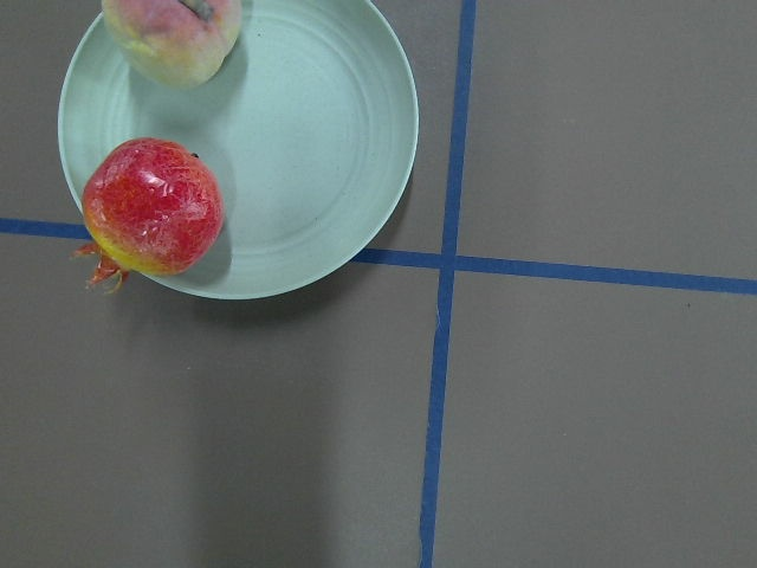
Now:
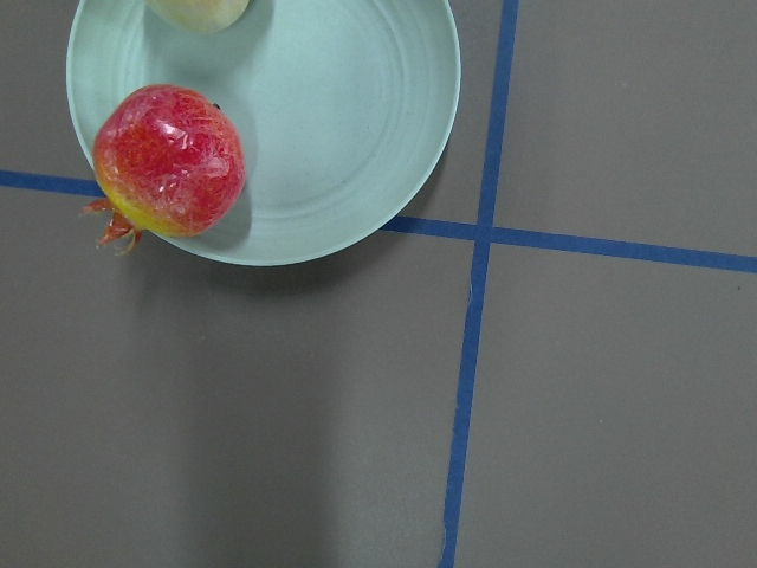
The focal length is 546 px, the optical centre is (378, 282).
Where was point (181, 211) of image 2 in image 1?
[163, 252]
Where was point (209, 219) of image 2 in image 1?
[190, 258]
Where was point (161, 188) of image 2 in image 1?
[144, 232]
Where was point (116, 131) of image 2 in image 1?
[103, 182]
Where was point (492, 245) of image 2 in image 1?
[456, 273]
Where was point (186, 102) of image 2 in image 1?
[166, 153]
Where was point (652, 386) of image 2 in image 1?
[612, 400]
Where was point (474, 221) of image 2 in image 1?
[439, 251]
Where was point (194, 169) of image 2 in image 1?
[174, 214]
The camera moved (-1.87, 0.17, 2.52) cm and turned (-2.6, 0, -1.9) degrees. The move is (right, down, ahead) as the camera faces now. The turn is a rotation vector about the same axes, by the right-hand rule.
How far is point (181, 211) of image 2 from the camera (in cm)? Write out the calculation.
Same point in image 1: (163, 252)
Lens distortion: small
Corrected for the turn = (163, 252) rotated by (2.6, 0, 1.9) degrees = (164, 220)
Parallax in x = 164 - 181 = -17 px
Pixels from centre = 164 - 378 = -214 px
Depth = (focal length * move right - pixels from centre * move ahead) / parallax = (546 * (-1.87) - (-214) * 2.52) / (-17) = (-1021.02 - (-539.28)) / (-17) = -481.74 / (-17) = 28.3 cm
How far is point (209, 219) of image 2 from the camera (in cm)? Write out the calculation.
Same point in image 1: (190, 258)
Lens distortion: small
Corrected for the turn = (190, 258) rotated by (2.6, 0, 1.9) degrees = (191, 227)
Parallax in x = 191 - 209 = -18 px
Pixels from centre = 191 - 378 = -187 px
Depth = (focal length * move right - pixels from centre * move ahead) / parallax = (546 * (-1.87) - (-187) * 2.52) / (-18) = (-1021.02 - (-471.24)) / (-18) = -549.78 / (-18) = 30.5 cm
